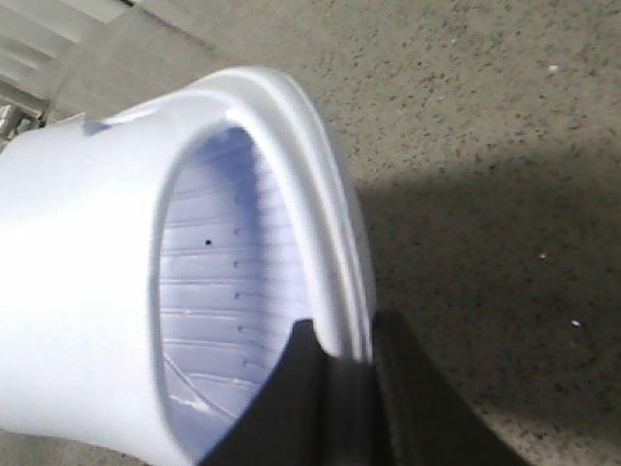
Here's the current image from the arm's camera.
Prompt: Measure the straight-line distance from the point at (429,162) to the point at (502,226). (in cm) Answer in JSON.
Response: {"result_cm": 6.4}

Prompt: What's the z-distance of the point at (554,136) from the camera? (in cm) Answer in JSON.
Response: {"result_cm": 26.0}

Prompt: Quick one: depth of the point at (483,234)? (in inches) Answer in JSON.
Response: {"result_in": 10.7}

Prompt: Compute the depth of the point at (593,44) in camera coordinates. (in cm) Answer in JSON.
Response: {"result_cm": 26.1}

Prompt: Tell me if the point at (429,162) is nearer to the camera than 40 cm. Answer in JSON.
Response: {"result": true}

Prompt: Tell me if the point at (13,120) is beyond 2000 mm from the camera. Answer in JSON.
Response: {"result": false}

